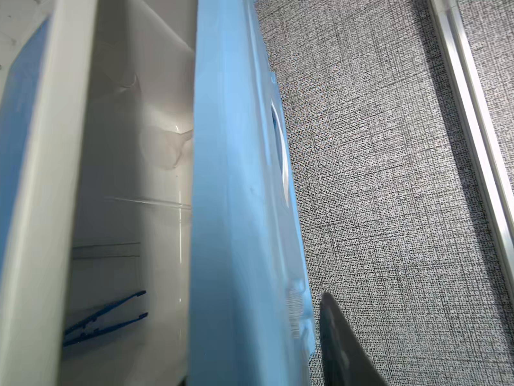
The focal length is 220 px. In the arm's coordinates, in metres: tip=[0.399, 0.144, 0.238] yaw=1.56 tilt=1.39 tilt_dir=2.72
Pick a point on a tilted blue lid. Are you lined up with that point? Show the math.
Tilted blue lid: at (234, 200)
Going straight down, the gripper lands at: (14, 334)
Offset right in the image: about -0.055 m (measured in the arm's xy plane; from this camera angle, the point appears right of the landing spot)
Offset up in the image: about 0.016 m
Image right, in the arm's axes = (cos(yaw), sin(yaw)) = (cos(1.56), sin(1.56)) = (0.011, 1.000)
Image up, in the arm's axes = (-sin(yaw), cos(yaw)) = (-1.000, 0.011)
Move = offset right * image right + offset up * image up = -0.055 * (0.011, 1.000) + 0.016 * (-1.000, 0.011) = (-0.017, -0.055) m
New position = tip + move = (0.399, 0.144) + (-0.017, -0.055) = (0.382, 0.089) m
Length of the move = sqrt((-0.017)^2 + (-0.055)^2) = 0.058 m
Lined up (within 0.02 m)? 0.058 >= 0.02, so no
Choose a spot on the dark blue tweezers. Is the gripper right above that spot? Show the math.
Dark blue tweezers: at (111, 327)
Going straight down, the gripper lands at: (14, 334)
Offset right in the image: about 0.070 m
Offset up in the image: about 0.011 m
Image right, in the arm's axes = (cos(yaw), sin(yaw)) = (cos(1.56), sin(1.56)) = (0.011, 1.000)
Image up, in the arm's axes = (-sin(yaw), cos(yaw)) = (-1.000, 0.011)
Move = offset right * image right + offset up * image up = 0.070 * (0.011, 1.000) + 0.011 * (-1.000, 0.011) = (-0.010, 0.070) m
New position = tip + move = (0.399, 0.144) + (-0.010, 0.070) = (0.389, 0.214) m
Length of the move = sqrt((-0.010)^2 + 0.070^2) = 0.071 m
Lined up (within 0.02 m)? 0.071 >= 0.02, so no
